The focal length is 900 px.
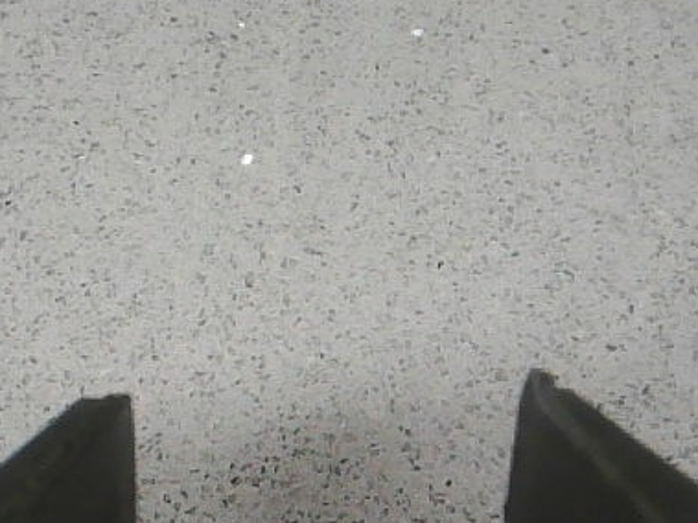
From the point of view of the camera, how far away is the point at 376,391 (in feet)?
0.913

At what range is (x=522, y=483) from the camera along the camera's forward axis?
0.377 ft

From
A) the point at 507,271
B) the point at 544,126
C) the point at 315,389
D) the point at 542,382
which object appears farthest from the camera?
the point at 544,126

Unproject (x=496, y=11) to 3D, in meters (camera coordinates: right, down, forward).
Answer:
(0.056, -0.096, 0.347)

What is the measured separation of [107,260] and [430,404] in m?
0.113

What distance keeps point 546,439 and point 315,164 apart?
8.48 inches

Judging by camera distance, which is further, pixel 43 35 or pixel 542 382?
pixel 43 35

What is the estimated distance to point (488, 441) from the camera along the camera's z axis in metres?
0.274

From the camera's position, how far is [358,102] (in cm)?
32.6

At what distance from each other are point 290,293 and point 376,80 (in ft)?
0.299

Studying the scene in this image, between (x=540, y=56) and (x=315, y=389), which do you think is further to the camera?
(x=540, y=56)

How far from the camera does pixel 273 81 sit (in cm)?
32.8

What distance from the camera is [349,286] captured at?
0.963 feet

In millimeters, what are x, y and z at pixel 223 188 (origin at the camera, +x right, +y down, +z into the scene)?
(-43, -25, 307)

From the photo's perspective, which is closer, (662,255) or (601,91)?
(662,255)

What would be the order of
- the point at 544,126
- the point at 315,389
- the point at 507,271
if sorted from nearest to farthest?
the point at 315,389 → the point at 507,271 → the point at 544,126

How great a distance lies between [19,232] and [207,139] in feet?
0.232

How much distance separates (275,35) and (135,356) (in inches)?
5.27

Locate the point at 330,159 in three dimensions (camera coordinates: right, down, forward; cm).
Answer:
(-0.6, -3.6, 31.5)

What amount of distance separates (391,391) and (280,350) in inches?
1.44

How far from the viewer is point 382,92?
328 millimetres

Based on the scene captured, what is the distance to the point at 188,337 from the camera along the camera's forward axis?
28.3cm

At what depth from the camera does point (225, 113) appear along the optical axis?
0.321 m
